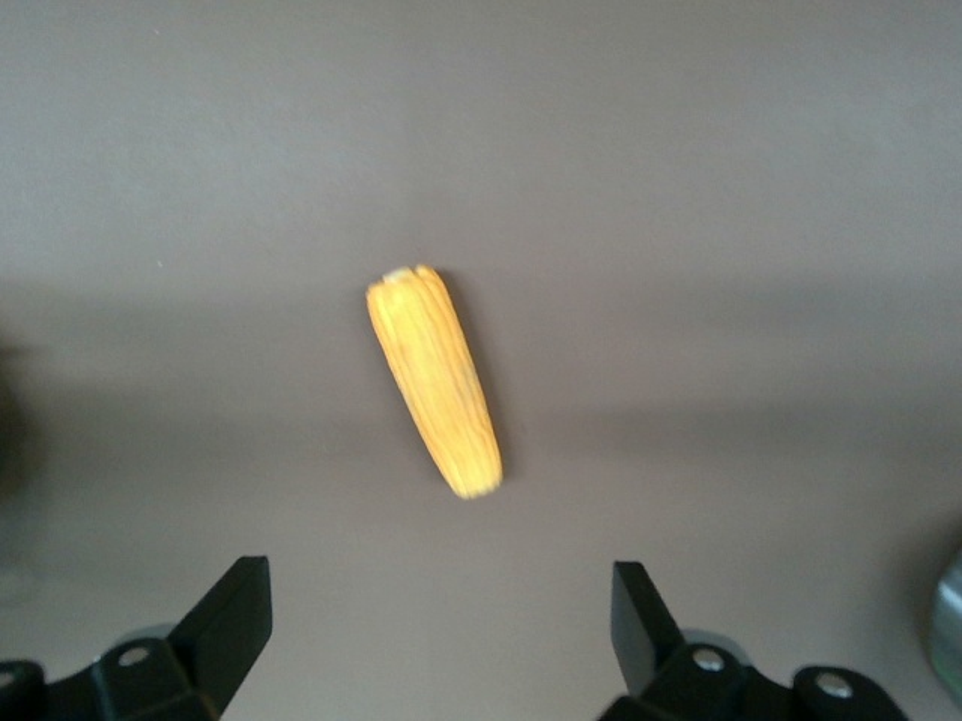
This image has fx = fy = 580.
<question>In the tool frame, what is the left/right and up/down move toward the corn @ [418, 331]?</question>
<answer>The gripper should go 3 centimetres to the left and 6 centimetres up.</answer>
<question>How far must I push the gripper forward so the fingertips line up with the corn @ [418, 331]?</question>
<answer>Still 20 centimetres.</answer>
